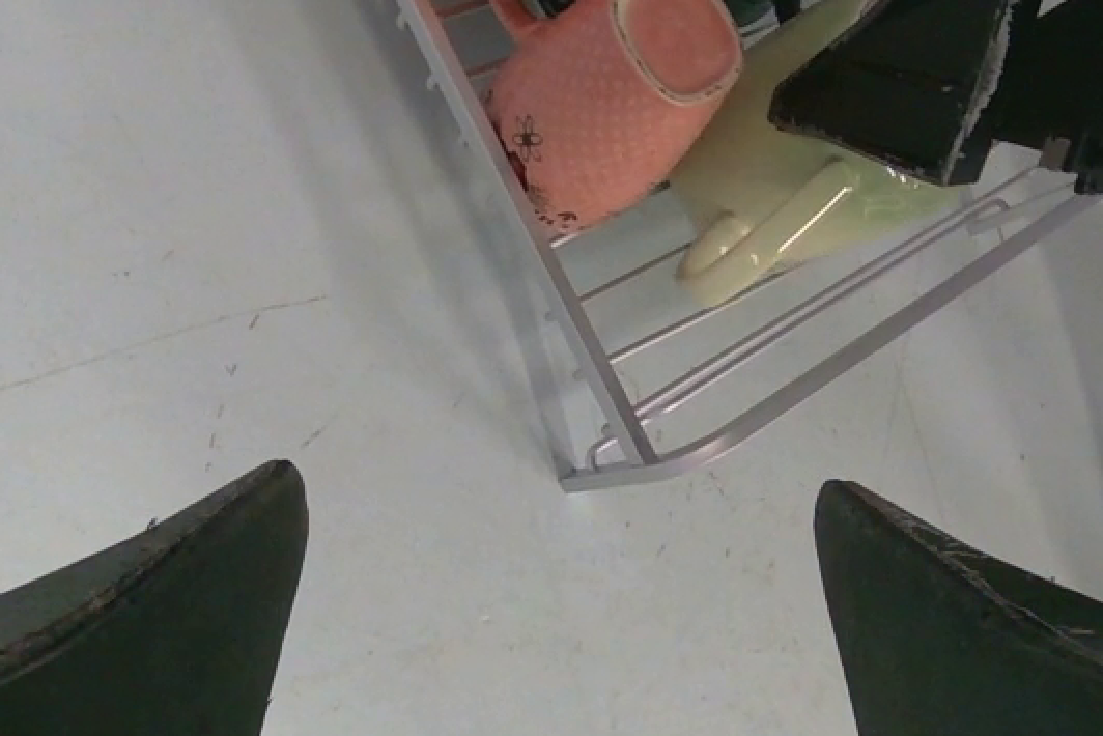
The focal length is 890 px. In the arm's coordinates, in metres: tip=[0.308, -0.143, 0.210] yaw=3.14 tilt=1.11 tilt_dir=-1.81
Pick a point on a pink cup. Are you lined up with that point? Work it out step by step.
Pink cup: pixel (616, 77)
Where the gripper would land if it went straight down: (329, 526)
Offset right in the image ≈ 0.055 m
Offset up in the image ≈ 0.127 m
Image right, in the arm's axes = (cos(yaw), sin(yaw)) = (cos(3.14), sin(3.14)) = (-1.000, 0.002)
Image up, in the arm's axes = (-sin(yaw), cos(yaw)) = (-0.002, -1.000)
Move = offset right * image right + offset up * image up = 0.055 * (-1.000, 0.002) + 0.127 * (-0.002, -1.000) = (-0.055, -0.127) m
Goal = tip + move = (0.308, -0.143) + (-0.055, -0.127) = (0.253, -0.270) m
Distance to move = sqrt((-0.055)^2 + (-0.127)^2) = 0.138 m
Lined up (within 0.02 m)? 0.138 >= 0.02, so no
